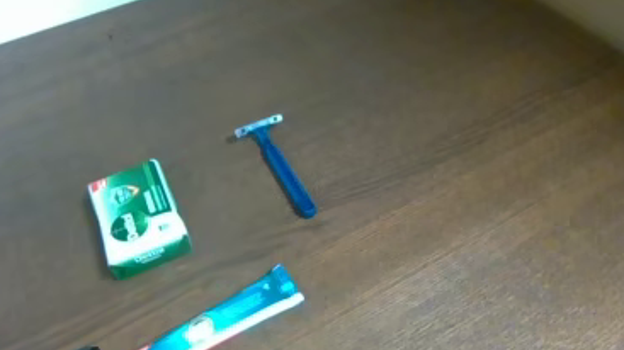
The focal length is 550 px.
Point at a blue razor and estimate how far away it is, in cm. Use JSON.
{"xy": [255, 128], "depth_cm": 50.0}
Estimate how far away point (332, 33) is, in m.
0.612
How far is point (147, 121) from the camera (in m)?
0.522
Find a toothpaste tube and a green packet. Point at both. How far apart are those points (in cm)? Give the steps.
Toothpaste tube: pixel (271, 296), depth ~ 38.4 cm
Green packet: pixel (143, 230), depth ~ 40.2 cm
Gap in the image plane ~ 10.6 cm
Depth gap = 40.2 - 38.4 = 1.8 cm
Straight-line distance = sqrt(gap in the image plane**2 + depth gap**2) = sqrt(10.6**2 + 1.8**2) = 10.8 cm
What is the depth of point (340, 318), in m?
0.383
